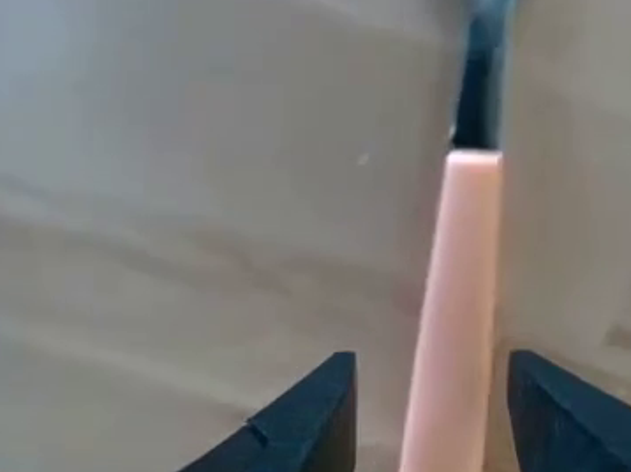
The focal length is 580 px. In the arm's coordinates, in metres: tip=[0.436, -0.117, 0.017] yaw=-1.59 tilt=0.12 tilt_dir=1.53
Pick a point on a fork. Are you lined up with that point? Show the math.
Fork: pixel (450, 363)
Where the gripper would land: (444, 337)
Error right in the image ~ 0.002 m
Error up in the image ~ -0.006 m
Image right, in the arm's axes = (cos(yaw), sin(yaw)) = (cos(-1.59), sin(-1.59)) = (-0.019, -1.000)
Image up, in the arm's axes = (-sin(yaw), cos(yaw)) = (1.000, -0.019)
Move = error right * image right + error up * image up = 0.002 * (-0.019, -1.000) + (-0.006) * (1.000, -0.019) = (-0.006, -0.002) m
Goal = tip + move = (0.436, -0.117) + (-0.006, -0.002) = (0.430, -0.119) m
Length of the move = sqrt((-0.006)**2 + (-0.002)**2) = 0.006 m
Lined up (within 0.02 m)? 0.006 < 0.02, so yes
